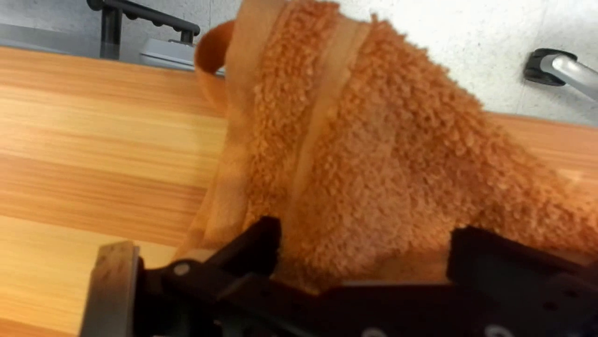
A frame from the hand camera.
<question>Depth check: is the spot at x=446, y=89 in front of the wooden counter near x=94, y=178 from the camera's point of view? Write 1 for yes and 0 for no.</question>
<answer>1</answer>
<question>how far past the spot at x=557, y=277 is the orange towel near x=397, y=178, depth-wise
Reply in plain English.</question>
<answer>Approximately 3.0 centimetres.</answer>
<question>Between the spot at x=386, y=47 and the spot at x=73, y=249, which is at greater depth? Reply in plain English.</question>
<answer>The spot at x=73, y=249 is more distant.</answer>
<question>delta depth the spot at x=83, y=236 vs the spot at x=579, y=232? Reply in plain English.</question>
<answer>About 5.0 centimetres further away.</answer>
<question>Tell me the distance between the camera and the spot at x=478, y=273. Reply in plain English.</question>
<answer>About 11.1 centimetres from the camera.</answer>
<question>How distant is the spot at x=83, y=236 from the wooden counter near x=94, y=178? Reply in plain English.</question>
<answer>Straight line: 3.0 centimetres.</answer>
